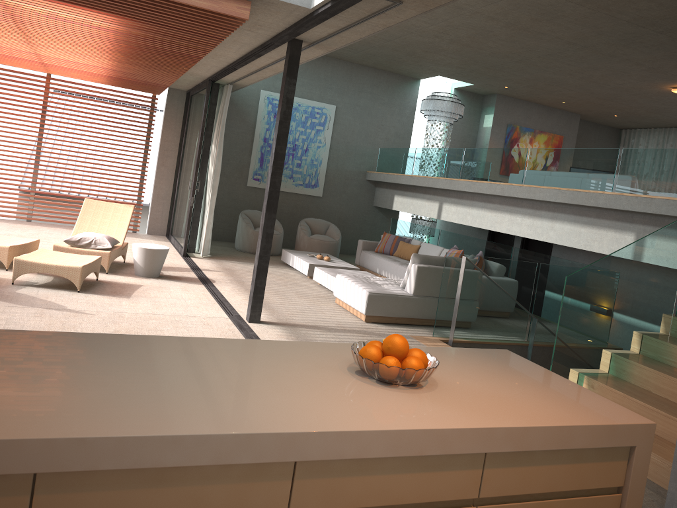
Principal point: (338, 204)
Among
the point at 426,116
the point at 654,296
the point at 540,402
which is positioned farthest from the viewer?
the point at 426,116

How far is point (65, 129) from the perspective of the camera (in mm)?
16480

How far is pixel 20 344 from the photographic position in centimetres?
182

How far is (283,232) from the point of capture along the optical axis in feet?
38.0

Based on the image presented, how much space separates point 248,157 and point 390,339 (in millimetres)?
10660

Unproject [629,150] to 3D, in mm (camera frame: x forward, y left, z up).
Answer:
(7149, -3564, 666)

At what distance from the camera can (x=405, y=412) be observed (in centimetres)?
175

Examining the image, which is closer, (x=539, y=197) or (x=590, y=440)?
(x=590, y=440)

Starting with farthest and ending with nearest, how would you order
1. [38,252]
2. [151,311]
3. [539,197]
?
[539,197] > [38,252] > [151,311]

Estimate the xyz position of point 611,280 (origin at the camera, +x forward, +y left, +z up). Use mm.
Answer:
(4769, -2231, -619)

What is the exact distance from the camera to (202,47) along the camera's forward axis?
20.5 feet

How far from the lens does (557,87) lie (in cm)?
1238

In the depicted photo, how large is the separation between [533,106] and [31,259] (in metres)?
11.9

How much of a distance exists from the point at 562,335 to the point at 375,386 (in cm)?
317

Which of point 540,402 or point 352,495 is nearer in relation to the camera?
point 352,495

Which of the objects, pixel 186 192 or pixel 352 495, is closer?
pixel 352 495

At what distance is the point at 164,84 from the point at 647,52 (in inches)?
304

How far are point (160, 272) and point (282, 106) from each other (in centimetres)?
314

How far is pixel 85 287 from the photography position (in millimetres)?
6542

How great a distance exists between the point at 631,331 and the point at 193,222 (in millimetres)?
7180

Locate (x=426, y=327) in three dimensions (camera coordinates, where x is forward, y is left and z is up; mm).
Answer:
(7098, -1072, -1491)

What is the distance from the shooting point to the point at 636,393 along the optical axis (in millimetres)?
4368

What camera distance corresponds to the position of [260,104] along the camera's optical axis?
40.5ft
